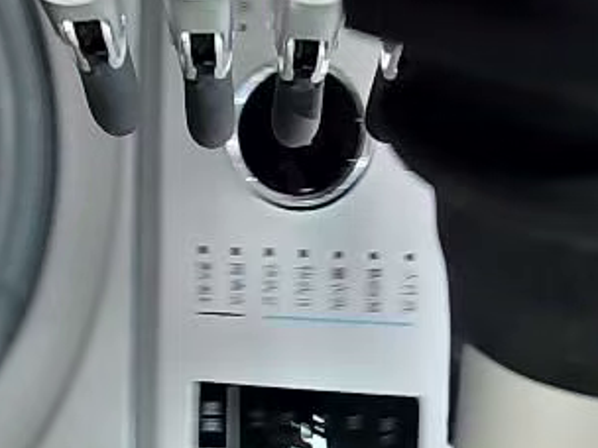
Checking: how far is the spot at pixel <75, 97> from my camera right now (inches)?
10.9
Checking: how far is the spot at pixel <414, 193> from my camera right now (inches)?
9.8
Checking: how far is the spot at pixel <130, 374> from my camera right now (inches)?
10.4
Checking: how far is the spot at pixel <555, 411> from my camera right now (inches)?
2.7
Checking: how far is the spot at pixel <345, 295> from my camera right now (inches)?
10.0
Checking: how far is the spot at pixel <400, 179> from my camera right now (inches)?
9.8
